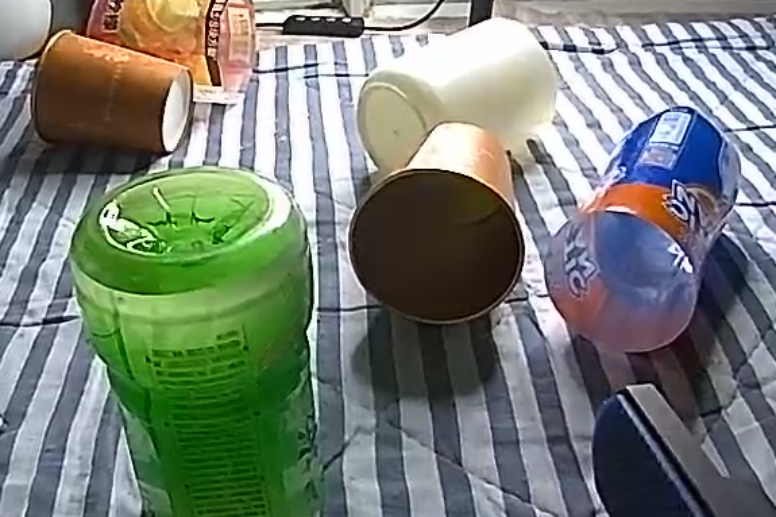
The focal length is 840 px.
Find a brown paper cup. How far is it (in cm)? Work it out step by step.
Pixel: (441, 231)
Edge pixels: (348, 240), (516, 213)
Size in pixels = sqrt((516 - 348)**2 + (240 - 213)**2) = 170 px
True size ~ 7.1 cm
Distance from the camera = focal length * true size / size in pixels = 840 * 7.1 / 170 = 35.1 cm
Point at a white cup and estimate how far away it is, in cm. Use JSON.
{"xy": [462, 89], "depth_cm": 41.7}
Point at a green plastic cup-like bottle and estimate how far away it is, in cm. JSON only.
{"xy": [201, 366], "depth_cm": 19.3}
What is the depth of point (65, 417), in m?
0.312
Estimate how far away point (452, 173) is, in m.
0.324
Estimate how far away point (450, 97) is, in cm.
41.3
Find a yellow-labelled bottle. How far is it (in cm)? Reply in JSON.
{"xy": [174, 24], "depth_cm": 52.4}
